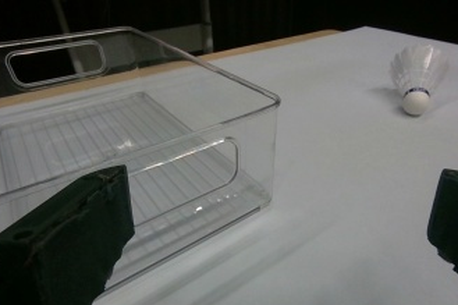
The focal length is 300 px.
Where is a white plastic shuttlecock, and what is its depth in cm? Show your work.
Position in the image: (421, 63)
Edges: (392, 64), (435, 87)
Size in the image = √((435 - 392)² + (87 - 64)²) = 49 px
Real size ≈ 5.6 cm
Distance = focal length · real size / size in the image = 300 · 5.6 / 49 = 34.3 cm
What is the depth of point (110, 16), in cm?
129.0
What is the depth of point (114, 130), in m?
0.299
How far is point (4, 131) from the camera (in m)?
0.296
